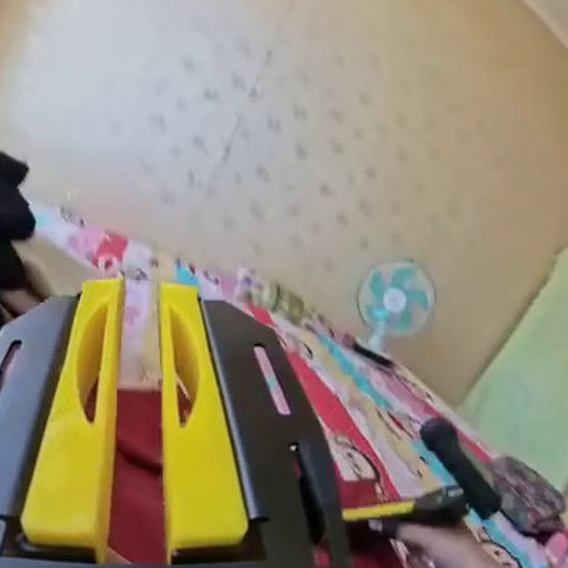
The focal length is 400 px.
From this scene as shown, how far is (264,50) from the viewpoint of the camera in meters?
1.873

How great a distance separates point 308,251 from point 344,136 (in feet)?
2.118

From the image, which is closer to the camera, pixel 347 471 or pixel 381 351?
pixel 347 471

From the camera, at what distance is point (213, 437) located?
0.250ft

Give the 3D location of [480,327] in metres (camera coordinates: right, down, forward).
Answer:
(1.374, 0.280, 2.711)

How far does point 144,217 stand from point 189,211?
224mm

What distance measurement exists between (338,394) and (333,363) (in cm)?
34.9

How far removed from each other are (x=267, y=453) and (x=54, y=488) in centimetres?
4.1

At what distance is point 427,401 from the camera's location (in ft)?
5.831

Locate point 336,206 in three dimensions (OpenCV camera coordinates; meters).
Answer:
(0.290, -0.411, 2.195)

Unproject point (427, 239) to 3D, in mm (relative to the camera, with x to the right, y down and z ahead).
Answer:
(869, -262, 2414)

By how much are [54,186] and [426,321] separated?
6.449 ft

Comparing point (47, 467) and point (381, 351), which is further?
point (381, 351)

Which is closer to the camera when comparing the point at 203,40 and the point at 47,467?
the point at 47,467

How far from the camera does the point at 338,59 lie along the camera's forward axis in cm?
200.2

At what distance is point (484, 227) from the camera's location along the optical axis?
2537 mm

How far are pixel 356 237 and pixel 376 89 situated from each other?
0.818m

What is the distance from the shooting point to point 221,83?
6.087 ft

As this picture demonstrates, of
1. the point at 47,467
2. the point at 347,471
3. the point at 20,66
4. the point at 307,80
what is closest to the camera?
the point at 47,467

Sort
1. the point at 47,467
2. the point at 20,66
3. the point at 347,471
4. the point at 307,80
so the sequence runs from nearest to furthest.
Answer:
the point at 47,467 < the point at 347,471 < the point at 20,66 < the point at 307,80

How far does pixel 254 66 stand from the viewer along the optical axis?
1.881 meters

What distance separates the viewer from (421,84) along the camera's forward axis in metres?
2.184

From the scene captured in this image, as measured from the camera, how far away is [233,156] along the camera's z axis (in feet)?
6.471
